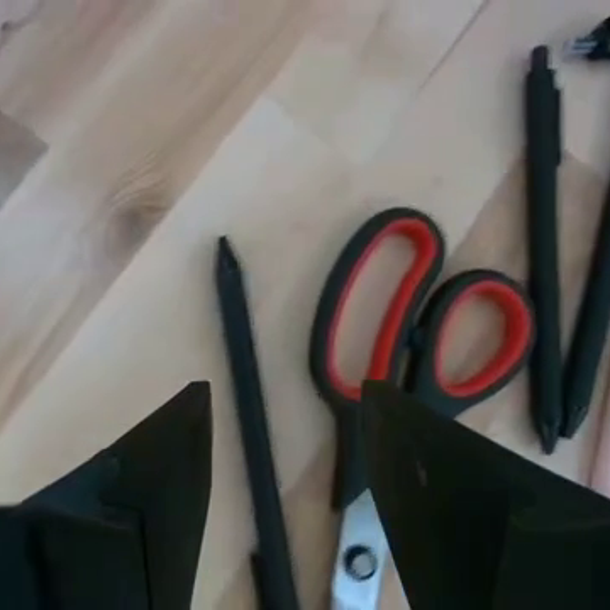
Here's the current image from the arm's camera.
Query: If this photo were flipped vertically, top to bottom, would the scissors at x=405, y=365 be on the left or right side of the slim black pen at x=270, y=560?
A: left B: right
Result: B
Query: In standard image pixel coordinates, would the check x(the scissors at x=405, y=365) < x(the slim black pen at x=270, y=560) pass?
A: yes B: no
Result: B
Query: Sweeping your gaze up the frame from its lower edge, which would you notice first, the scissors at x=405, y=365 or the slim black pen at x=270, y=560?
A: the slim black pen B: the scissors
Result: A
